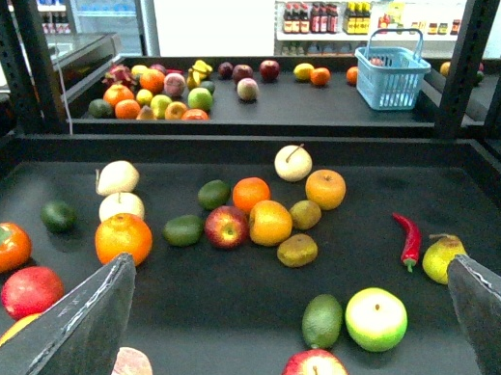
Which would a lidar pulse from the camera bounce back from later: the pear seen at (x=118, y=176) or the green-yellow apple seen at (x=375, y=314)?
the pear
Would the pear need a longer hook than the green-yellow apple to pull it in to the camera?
yes
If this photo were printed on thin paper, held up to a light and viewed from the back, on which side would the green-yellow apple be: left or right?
left
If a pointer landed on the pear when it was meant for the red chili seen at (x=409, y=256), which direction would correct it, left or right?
right
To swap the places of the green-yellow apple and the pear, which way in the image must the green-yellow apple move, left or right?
left
